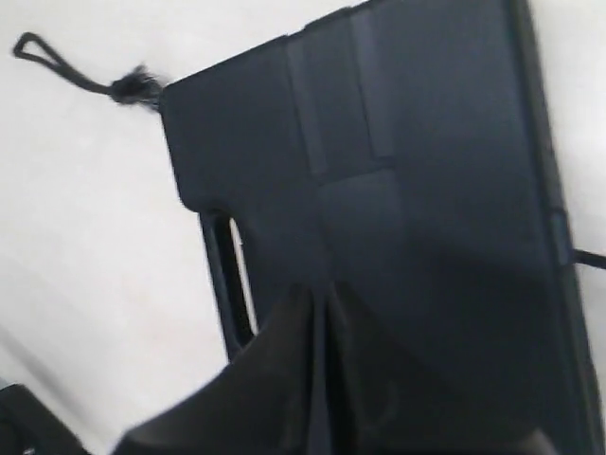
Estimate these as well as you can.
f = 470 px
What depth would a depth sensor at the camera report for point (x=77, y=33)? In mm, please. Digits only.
447
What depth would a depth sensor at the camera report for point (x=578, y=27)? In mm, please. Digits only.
255
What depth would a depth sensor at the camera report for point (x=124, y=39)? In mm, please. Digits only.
419
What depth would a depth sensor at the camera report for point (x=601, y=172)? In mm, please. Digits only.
252
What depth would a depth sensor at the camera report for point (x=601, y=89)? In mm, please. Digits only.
251
